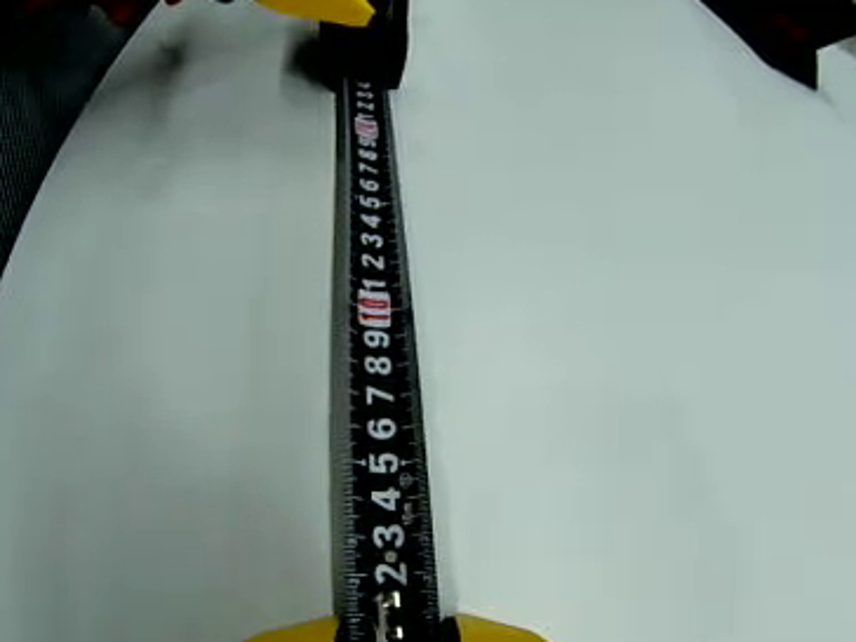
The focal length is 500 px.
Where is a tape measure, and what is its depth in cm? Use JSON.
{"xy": [386, 556], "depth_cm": 11.2}
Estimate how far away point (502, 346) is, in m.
0.16
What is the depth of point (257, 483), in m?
0.14
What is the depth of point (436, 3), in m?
0.26
